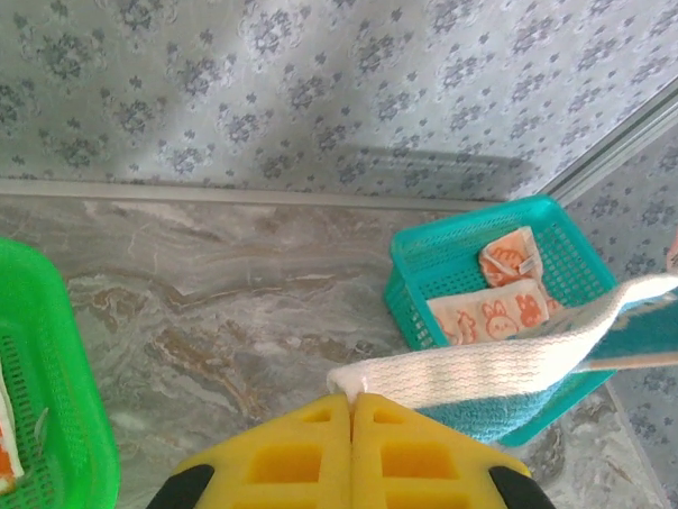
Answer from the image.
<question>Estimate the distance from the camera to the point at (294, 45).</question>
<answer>43.9 cm</answer>
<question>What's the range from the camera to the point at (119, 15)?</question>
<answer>37.4 cm</answer>
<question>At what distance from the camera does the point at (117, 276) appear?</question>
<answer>47.9 cm</answer>
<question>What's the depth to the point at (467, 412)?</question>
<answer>11.0 cm</answer>
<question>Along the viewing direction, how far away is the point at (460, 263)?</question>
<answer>67.4 cm</answer>
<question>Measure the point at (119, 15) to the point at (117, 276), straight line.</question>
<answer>25.7 cm</answer>
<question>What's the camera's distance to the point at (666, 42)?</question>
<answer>55.6 cm</answer>
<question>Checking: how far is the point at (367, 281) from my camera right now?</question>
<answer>60.4 cm</answer>
